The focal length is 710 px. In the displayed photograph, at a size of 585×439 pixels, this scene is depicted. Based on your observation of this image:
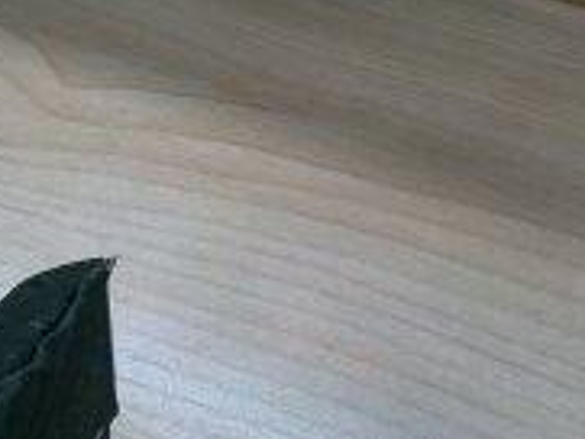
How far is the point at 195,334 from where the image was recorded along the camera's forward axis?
0.492ft

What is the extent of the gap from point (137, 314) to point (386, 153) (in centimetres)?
7.1

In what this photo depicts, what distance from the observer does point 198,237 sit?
0.538 feet

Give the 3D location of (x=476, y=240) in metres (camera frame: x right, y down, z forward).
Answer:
(0.042, 0.005, 0.158)

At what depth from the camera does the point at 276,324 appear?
150 mm

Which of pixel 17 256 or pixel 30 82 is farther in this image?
pixel 30 82

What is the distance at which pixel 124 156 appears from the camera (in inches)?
7.08

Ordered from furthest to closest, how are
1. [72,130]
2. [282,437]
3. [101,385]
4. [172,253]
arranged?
[72,130] → [172,253] → [282,437] → [101,385]

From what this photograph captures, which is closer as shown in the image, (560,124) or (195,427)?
(195,427)

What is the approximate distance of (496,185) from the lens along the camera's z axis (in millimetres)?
167

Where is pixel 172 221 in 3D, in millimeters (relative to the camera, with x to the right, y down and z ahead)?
(-28, 1, 167)

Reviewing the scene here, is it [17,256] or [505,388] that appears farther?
[17,256]

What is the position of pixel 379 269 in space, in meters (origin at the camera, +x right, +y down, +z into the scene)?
(0.019, 0.011, 0.156)

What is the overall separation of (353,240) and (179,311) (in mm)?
42

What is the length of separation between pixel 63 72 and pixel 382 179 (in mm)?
96

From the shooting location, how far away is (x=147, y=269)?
0.160m

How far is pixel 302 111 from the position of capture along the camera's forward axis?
0.606 feet

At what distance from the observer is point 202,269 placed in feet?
0.522

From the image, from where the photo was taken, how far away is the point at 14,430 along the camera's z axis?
0.066 meters

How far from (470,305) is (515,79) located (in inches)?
2.73

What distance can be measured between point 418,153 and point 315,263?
40 mm

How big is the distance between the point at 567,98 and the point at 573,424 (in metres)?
0.087

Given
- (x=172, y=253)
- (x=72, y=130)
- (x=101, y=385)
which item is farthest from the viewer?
(x=72, y=130)
